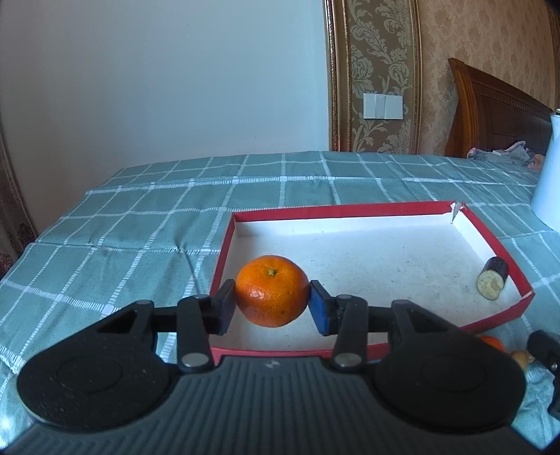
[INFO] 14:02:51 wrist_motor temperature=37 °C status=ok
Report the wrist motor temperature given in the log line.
The wrist motor temperature is 37 °C.

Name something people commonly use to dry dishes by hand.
A tea towel

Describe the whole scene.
A black gripper holds a round orange fruit in front of a white tray with a red rim. The tray rests on a teal bedspread with pale stripes, and a small dark cylinder with a pale end lies inside it. Behind the bed are a plain pale wall, a patterned panel with light switches and a dark headboard.

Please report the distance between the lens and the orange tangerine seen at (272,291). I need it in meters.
Roughly 0.13 m from the viewpoint.

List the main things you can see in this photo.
Orange fruit, black gripper, tray, bedspread, headboard, light switches

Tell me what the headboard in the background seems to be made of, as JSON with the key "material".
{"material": "wood"}

